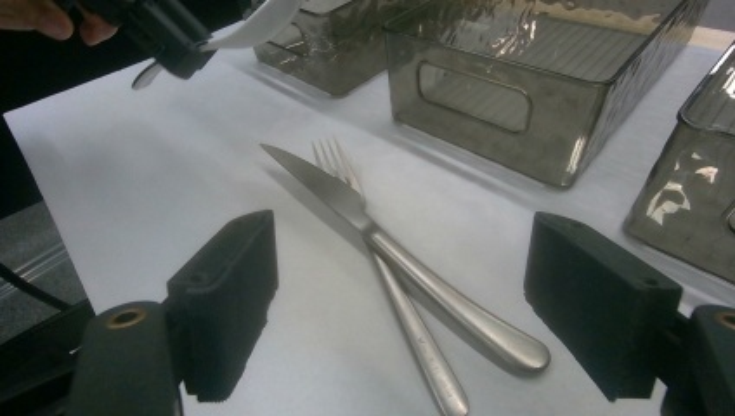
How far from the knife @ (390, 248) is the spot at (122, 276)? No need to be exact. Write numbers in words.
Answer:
seventeen centimetres
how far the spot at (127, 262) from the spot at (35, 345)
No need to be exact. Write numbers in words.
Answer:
twenty-two centimetres
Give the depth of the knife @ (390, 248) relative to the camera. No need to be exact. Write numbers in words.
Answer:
twenty-two centimetres
